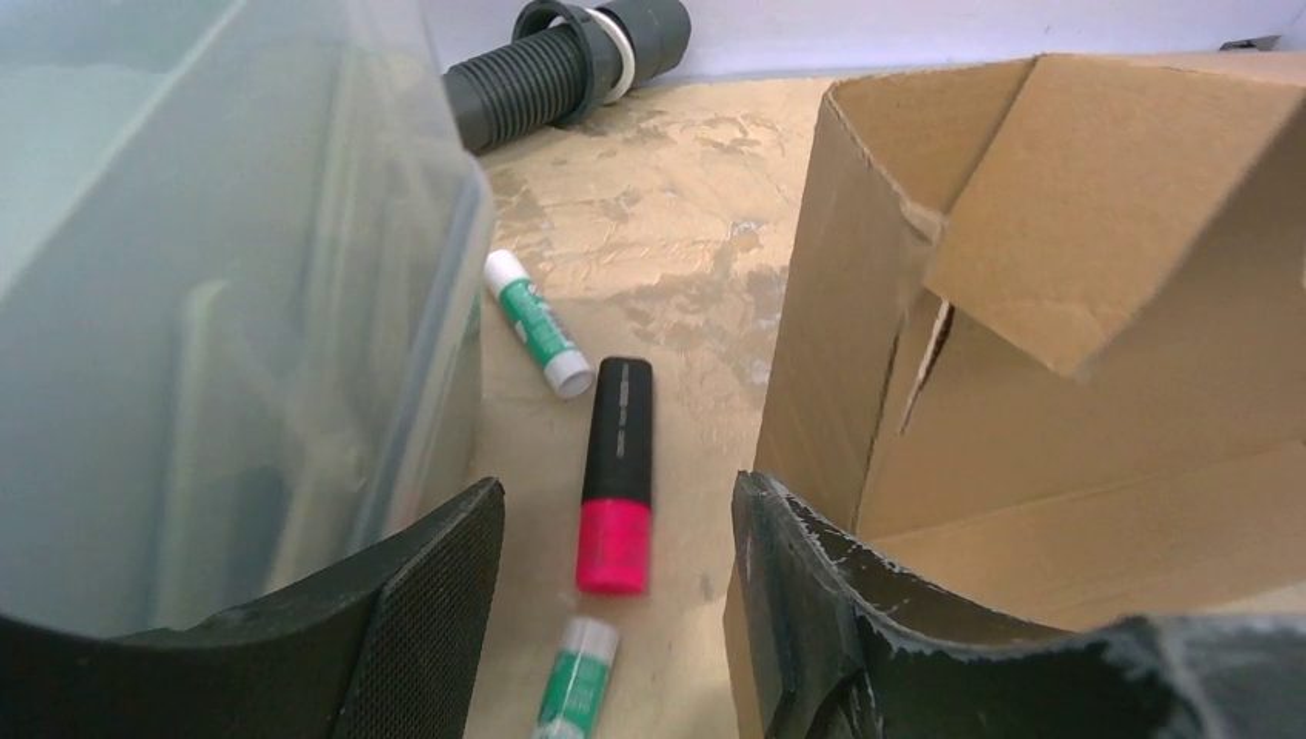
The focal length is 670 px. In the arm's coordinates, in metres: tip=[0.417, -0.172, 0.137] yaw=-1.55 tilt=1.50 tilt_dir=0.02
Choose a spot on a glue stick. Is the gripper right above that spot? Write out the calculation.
Glue stick: pixel (582, 665)
Where the gripper would land: (612, 626)
Gap right in the image ≈ -0.009 m
Gap up in the image ≈ -0.013 m
Image right, in the arm's axes = (cos(yaw), sin(yaw)) = (cos(-1.55), sin(-1.55)) = (0.021, -1.000)
Image up, in the arm's axes = (-sin(yaw), cos(yaw)) = (1.000, 0.021)
Move = gap right · image right + gap up · image up = -0.009 · (0.021, -1.000) + (-0.013) · (1.000, 0.021) = (-0.013, 0.009) m
Target = tip + move = (0.417, -0.172) + (-0.013, 0.009) = (0.404, -0.163) m
Length of the move = √((-0.013)² + 0.009²) = 0.016 m
Lined up (within 0.02 m)? 0.016 < 0.02, so yes
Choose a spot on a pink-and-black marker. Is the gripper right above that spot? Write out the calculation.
Pink-and-black marker: pixel (618, 462)
Where the gripper would land: (612, 626)
Gap right in the image ≈ -0.002 m
Gap up in the image ≈ 0.065 m
Image right, in the arm's axes = (cos(yaw), sin(yaw)) = (cos(-1.55), sin(-1.55)) = (0.021, -1.000)
Image up, in the arm's axes = (-sin(yaw), cos(yaw)) = (1.000, 0.021)
Move = gap right · image right + gap up · image up = -0.002 · (0.021, -1.000) + 0.065 · (1.000, 0.021) = (0.065, 0.003) m
Target = tip + move = (0.417, -0.172) + (0.065, 0.003) = (0.482, -0.169) m
Length of the move = √(0.065² + 0.003²) = 0.065 m
Lined up (within 0.02 m)? 0.065 ≥ 0.02, so no
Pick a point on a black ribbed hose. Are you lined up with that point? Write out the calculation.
Black ribbed hose: pixel (541, 80)
Where the gripper would land: (612, 626)
Gap right in the image ≈ -0.056 m
Gap up in the image ≈ 0.285 m
Image right, in the arm's axes = (cos(yaw), sin(yaw)) = (cos(-1.55), sin(-1.55)) = (0.021, -1.000)
Image up, in the arm's axes = (-sin(yaw), cos(yaw)) = (1.000, 0.021)
Move = gap right · image right + gap up · image up = -0.056 · (0.021, -1.000) + 0.285 · (1.000, 0.021) = (0.284, 0.062) m
Target = tip + move = (0.417, -0.172) + (0.284, 0.062) = (0.701, -0.110) m
Length of the move = √(0.284² + 0.062²) = 0.291 m
Lined up (within 0.02 m)? 0.291 ≥ 0.02, so no
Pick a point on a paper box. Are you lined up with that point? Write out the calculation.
Paper box: pixel (1035, 414)
Where the gripper would land: (612, 626)
Gap right in the image ≈ 0.153 m
Gap up in the image ≈ 0.069 m
Image right, in the arm's axes = (cos(yaw), sin(yaw)) = (cos(-1.55), sin(-1.55)) = (0.021, -1.000)
Image up, in the arm's axes = (-sin(yaw), cos(yaw)) = (1.000, 0.021)
Move = gap right · image right + gap up · image up = 0.153 · (0.021, -1.000) + 0.069 · (1.000, 0.021) = (0.072, -0.152) m
Target = tip + move = (0.417, -0.172) + (0.072, -0.152) = (0.489, -0.324) m
Length of the move = √(0.072² + (-0.152)²) = 0.168 m
Lined up (within 0.02 m)? 0.168 ≥ 0.02, so no
